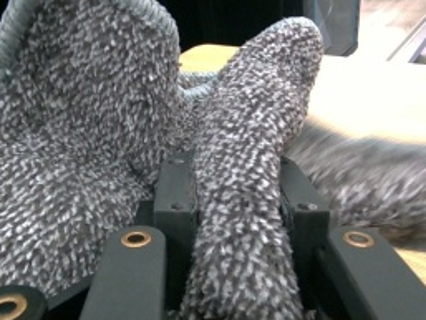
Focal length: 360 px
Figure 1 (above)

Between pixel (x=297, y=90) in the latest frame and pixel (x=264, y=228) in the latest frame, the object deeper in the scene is pixel (x=297, y=90) in the latest frame.
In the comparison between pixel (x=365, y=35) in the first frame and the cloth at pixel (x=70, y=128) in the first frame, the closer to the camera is the cloth at pixel (x=70, y=128) in the first frame.
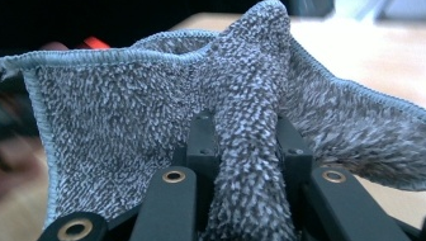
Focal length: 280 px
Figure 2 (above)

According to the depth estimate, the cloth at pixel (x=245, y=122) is 8.6 centimetres from the camera.
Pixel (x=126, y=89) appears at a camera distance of 12.6 centimetres.
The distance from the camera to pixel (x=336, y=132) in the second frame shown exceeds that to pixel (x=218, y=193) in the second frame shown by 4.2 centimetres.
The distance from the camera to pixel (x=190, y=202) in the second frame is 6.5 centimetres.
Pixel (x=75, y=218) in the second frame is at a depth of 6.2 centimetres.
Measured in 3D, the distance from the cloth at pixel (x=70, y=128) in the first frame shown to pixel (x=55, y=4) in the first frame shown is 3.2 centimetres.
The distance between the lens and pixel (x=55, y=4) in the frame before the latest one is 8.9 centimetres.
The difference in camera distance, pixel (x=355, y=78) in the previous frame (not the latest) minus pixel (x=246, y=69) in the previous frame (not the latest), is 36.9 centimetres.
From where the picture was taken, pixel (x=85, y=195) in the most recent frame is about 11.9 centimetres away.
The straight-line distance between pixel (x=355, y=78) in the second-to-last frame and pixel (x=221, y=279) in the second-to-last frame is 46.0 centimetres.
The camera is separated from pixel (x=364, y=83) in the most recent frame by 33.4 centimetres.
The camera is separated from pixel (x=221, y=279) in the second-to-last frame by 7.1 centimetres.
